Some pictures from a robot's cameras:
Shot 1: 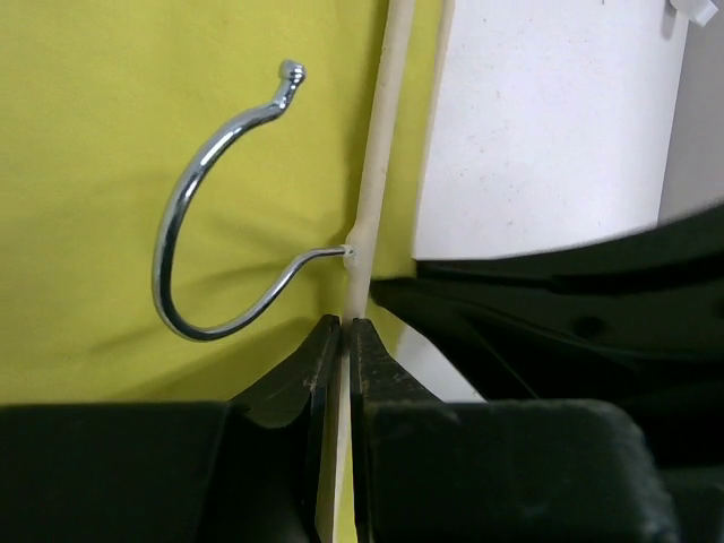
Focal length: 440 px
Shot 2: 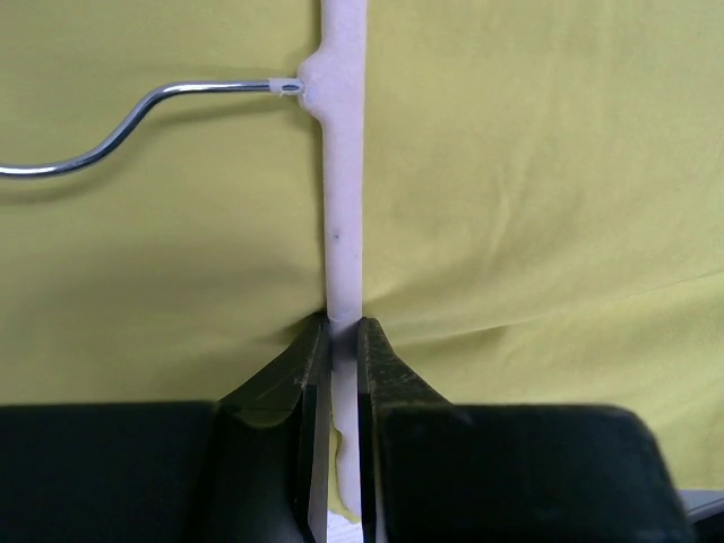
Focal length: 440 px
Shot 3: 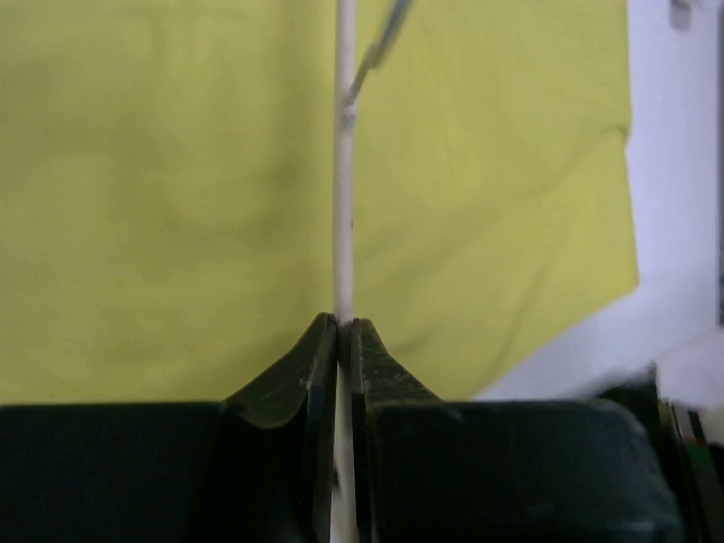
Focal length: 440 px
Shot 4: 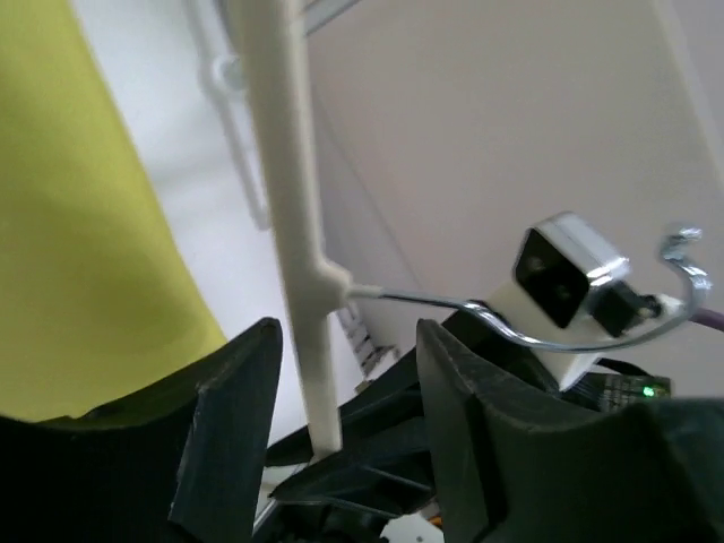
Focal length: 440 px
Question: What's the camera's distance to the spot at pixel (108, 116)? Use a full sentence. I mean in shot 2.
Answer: The spot at pixel (108, 116) lies at roughly 10.1 cm from the camera.

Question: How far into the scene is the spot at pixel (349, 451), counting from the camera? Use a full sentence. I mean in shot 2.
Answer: The picture puts the spot at pixel (349, 451) at a depth of 15.5 cm.

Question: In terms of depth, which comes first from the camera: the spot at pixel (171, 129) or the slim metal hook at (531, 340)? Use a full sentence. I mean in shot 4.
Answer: In the comparison between the spot at pixel (171, 129) and the slim metal hook at (531, 340), the closer to the camera is the slim metal hook at (531, 340).

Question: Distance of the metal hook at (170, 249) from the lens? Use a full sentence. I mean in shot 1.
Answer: The picture puts the metal hook at (170, 249) at a depth of 12.9 cm.

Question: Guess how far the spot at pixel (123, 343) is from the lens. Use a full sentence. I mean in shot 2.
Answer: The spot at pixel (123, 343) sits 12.1 cm from the camera.

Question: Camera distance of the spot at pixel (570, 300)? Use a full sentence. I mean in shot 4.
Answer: Relative to the camera, the spot at pixel (570, 300) sits at a depth of 20.2 cm.

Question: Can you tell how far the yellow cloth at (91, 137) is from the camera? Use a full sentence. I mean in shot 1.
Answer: The range from the camera to the yellow cloth at (91, 137) is 11.5 cm.

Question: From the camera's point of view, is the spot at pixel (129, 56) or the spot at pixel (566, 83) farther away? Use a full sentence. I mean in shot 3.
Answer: Between the spot at pixel (566, 83) and the spot at pixel (129, 56), the object deeper in the scene is the spot at pixel (566, 83).

